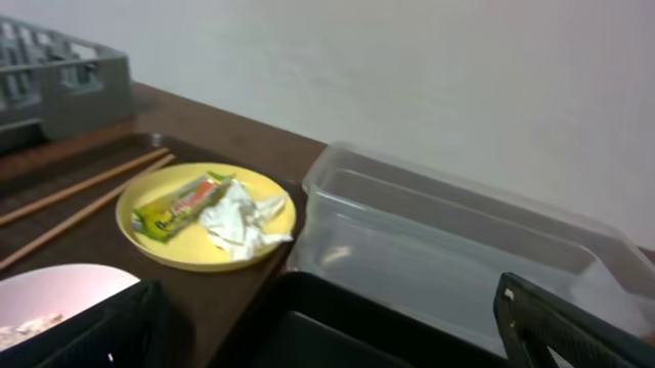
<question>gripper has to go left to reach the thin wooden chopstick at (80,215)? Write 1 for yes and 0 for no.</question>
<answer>1</answer>
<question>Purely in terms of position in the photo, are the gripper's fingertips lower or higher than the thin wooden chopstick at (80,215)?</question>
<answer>lower</answer>
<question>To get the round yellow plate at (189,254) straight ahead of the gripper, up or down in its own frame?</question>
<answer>down</answer>
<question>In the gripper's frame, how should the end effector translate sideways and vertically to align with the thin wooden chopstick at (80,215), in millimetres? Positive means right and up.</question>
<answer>[-248, -97]</answer>
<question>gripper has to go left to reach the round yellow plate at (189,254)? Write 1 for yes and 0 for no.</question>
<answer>1</answer>
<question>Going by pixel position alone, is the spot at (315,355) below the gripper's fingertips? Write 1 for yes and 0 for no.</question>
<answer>1</answer>
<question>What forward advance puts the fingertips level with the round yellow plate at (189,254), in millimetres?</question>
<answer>190</answer>
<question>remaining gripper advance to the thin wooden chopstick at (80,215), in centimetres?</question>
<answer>21.4</answer>
